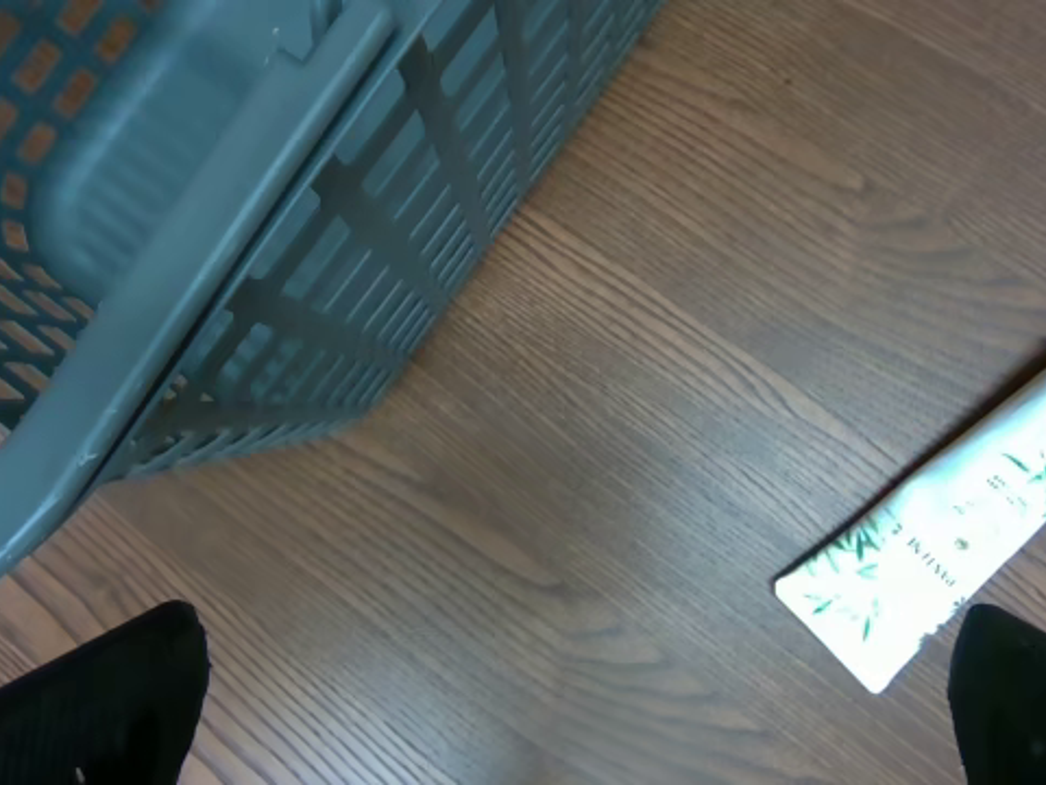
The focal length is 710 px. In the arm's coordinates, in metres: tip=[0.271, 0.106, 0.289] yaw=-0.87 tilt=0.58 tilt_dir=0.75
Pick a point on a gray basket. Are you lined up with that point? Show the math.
Gray basket: at (175, 254)
Where the gripper would land: (581, 520)
Offset right in the image ≈ -0.079 m
Offset up in the image ≈ 0.065 m
Image right, in the arm's axes = (cos(yaw), sin(yaw)) = (cos(-0.87), sin(-0.87)) = (0.645, -0.764)
Image up, in the arm's axes = (-sin(yaw), cos(yaw)) = (0.764, 0.645)
Move = offset right × image right + offset up × image up = -0.079 × (0.645, -0.764) + 0.065 × (0.764, 0.645) = (-0.001, 0.102) m
Goal = tip + move = (0.271, 0.106) + (-0.001, 0.102) = (0.270, 0.208) m
Distance to move = √((-0.001)² + 0.102²) = 0.102 m
Lined up (within 0.02 m)? 0.102 ≥ 0.02, so no
